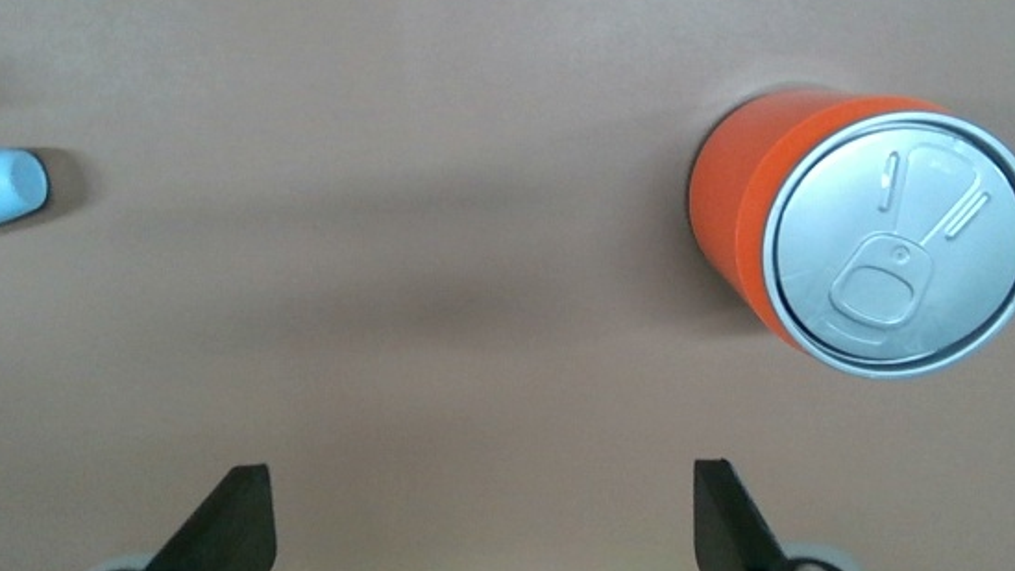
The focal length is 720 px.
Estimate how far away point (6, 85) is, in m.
0.638
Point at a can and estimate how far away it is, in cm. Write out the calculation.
Position in the image: (869, 222)
Opposite edges: (798, 346), (926, 102)
Size in pixels = sqrt((926 - 798)^2 + (346 - 102)^2) = 276 px
True size ≈ 16.4 cm
Depth = focal length * true size / size in pixels = 720 * 16.4 / 276 = 42.8 cm
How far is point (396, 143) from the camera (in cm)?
63.3
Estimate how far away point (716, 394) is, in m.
0.665
